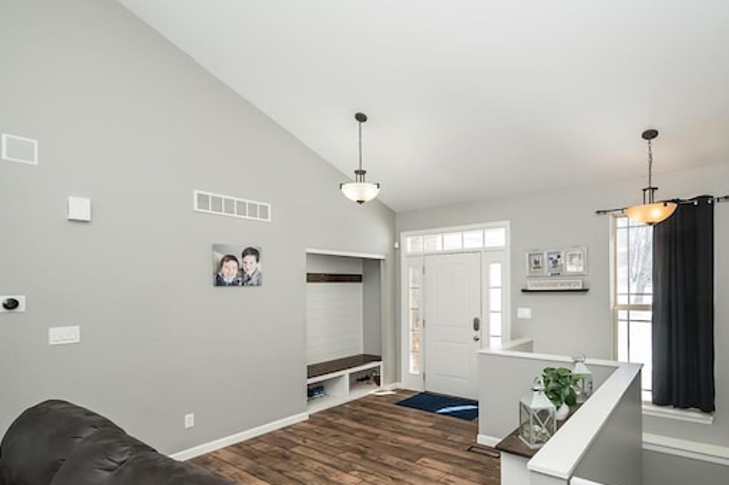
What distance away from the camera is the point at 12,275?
121 inches

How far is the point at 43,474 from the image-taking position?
1804 mm

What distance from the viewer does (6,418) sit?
3043 millimetres

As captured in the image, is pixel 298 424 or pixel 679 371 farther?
pixel 298 424

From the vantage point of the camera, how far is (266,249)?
4.62m

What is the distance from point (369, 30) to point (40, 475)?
311 cm

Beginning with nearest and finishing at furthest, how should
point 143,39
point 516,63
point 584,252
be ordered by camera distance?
point 516,63
point 143,39
point 584,252

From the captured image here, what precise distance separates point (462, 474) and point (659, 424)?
7.13 ft

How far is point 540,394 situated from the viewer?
2.23m

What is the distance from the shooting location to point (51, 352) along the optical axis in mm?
3239

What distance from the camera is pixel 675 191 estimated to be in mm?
3989

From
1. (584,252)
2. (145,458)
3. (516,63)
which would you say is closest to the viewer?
(145,458)

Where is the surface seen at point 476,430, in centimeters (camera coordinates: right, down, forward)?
(119, 198, 440)

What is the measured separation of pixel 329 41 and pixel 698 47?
257 centimetres

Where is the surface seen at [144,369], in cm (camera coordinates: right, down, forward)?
(-181, 105, 371)

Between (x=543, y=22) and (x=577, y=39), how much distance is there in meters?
0.28

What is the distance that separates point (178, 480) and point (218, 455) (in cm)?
310

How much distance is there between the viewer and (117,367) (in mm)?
3553

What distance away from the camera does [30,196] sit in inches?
125

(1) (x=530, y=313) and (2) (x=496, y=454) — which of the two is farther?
(1) (x=530, y=313)

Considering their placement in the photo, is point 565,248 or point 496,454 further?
point 565,248

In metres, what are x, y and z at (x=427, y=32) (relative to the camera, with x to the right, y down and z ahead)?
(0.46, -1.50, 2.97)

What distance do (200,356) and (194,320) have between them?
336 mm
